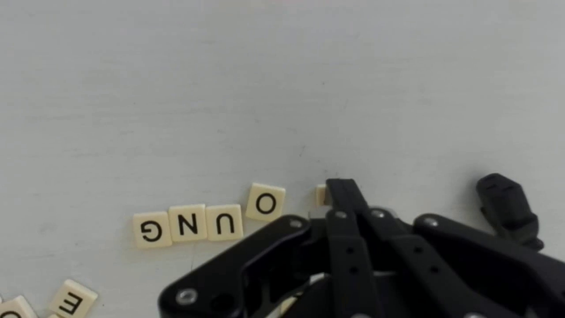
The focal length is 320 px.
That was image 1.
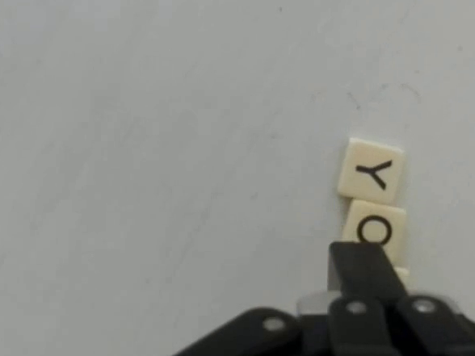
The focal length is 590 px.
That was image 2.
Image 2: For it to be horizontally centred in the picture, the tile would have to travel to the left.
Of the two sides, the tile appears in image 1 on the left.
